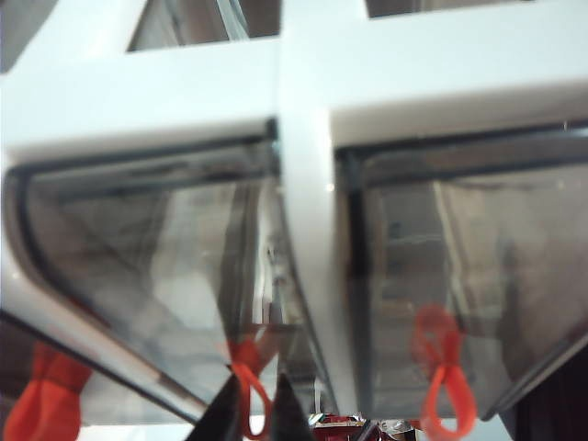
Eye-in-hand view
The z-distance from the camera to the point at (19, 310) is 7 cm.
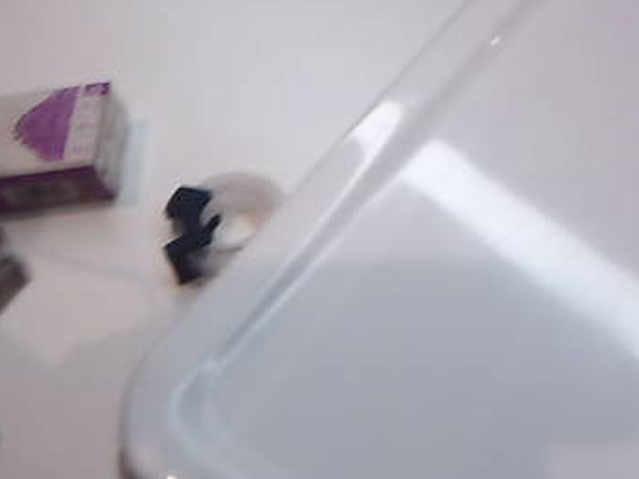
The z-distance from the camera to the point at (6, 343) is 34 cm.
